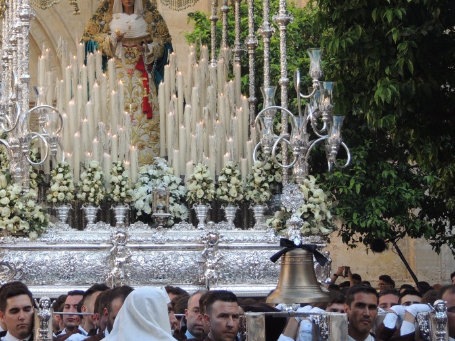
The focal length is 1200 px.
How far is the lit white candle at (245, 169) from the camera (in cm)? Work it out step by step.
Endpoints: (244, 158), (244, 178)
Real size ≈ 18.9 cm
Size in pixels = 178 − 158 = 20 px
Depth = focal length × real size / size in pixels = 1200 × 18.9 / 20 = 1134.0 cm
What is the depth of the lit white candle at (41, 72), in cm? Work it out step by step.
Endpoints: (42, 55), (42, 86)
Real size ≈ 29.2 cm
Size in pixels = 86 − 55 = 31 px
Depth = focal length × real size / size in pixels = 1200 × 29.2 / 31 = 1130.3 cm
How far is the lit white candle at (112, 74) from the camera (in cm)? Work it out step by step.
Endpoints: (110, 59), (113, 91)
Real size ≈ 30.6 cm
Size in pixels = √((113 − 110)² + (91 − 59)²) = 32 px
Depth = focal length × real size / size in pixels = 1200 × 30.6 / 32 = 1147.5 cm
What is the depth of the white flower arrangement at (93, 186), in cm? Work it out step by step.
Endpoints: (93, 160), (91, 206)
Real size ≈ 40.7 cm
Size in pixels = √((93 − 91)² + (206 − 160)²) = 46 px
Depth = focal length × real size / size in pixels = 1200 × 40.7 / 46 = 1061.7 cm
